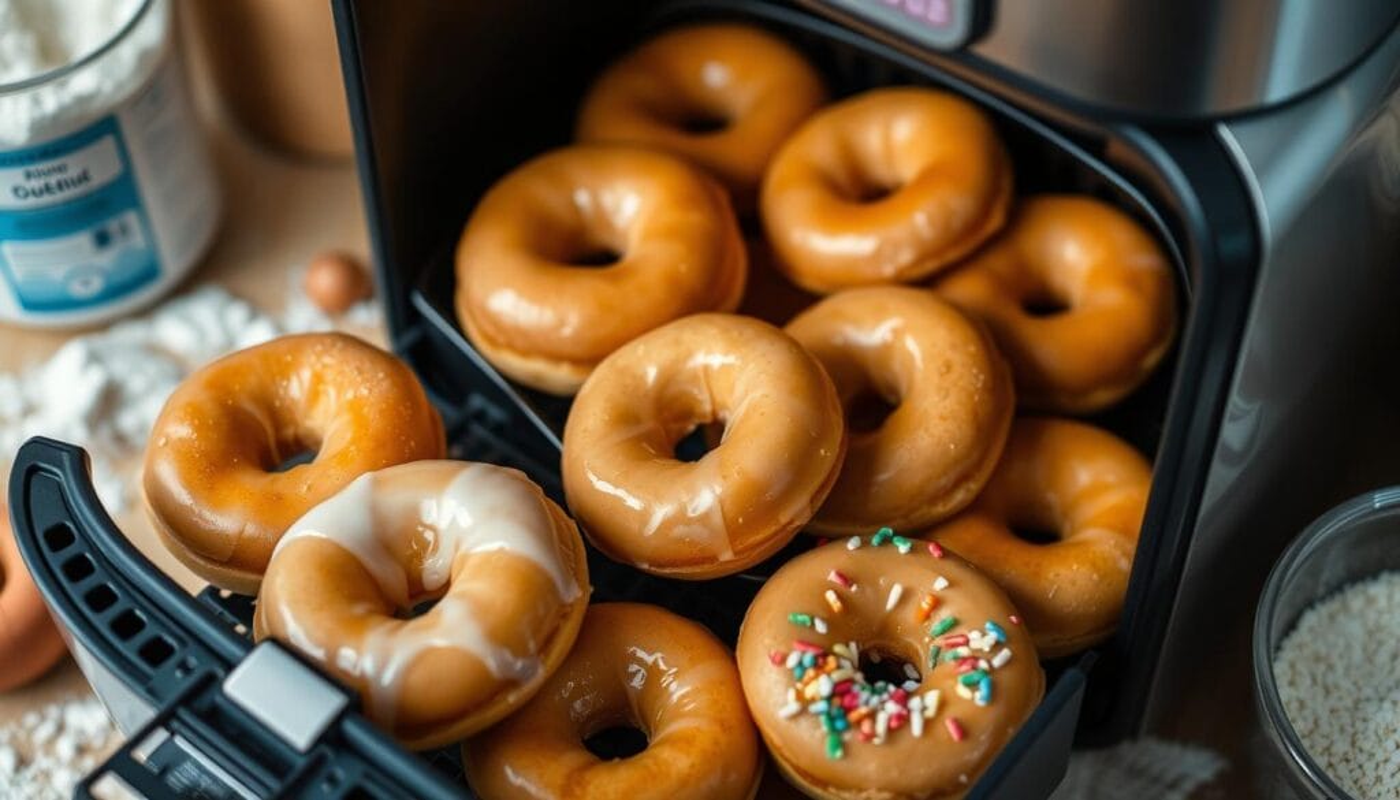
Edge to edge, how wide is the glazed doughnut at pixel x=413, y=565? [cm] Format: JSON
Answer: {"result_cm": 8.3}
